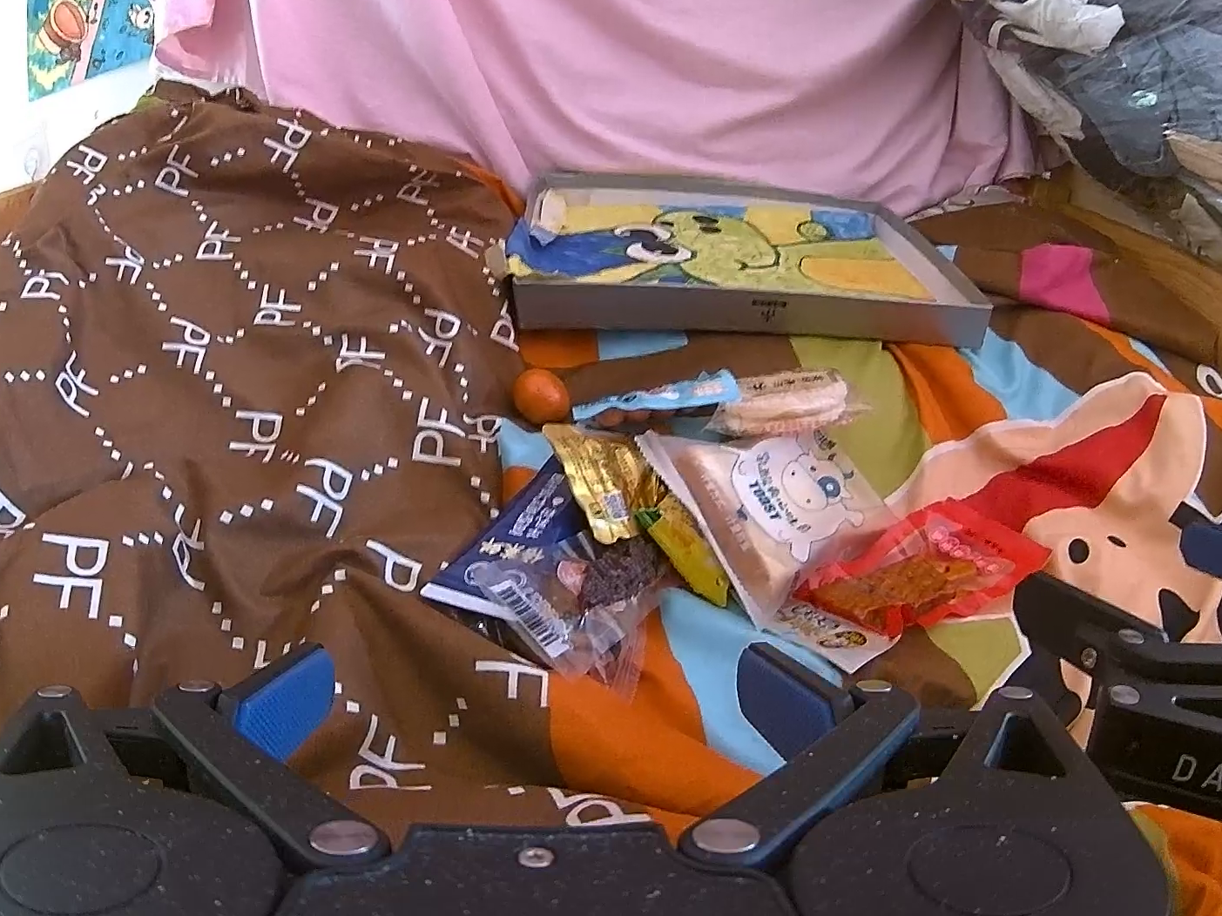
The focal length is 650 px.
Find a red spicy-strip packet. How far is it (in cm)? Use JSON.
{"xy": [920, 577], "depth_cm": 28.0}
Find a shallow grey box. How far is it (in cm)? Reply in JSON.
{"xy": [747, 318], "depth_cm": 40.5}
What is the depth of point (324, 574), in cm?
25.6
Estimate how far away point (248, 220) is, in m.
0.38
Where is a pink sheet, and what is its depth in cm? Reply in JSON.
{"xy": [616, 23], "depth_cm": 50.9}
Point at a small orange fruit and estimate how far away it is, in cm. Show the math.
Location: (540, 396)
Opposite edges: (514, 402), (567, 390)
Size in pixels = √((567 − 514)² + (402 − 390)²) = 54 px
True size ≈ 3.3 cm
Distance = focal length × true size ÷ size in pixels = 650 × 3.3 ÷ 54 = 39.7 cm
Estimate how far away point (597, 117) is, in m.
0.55
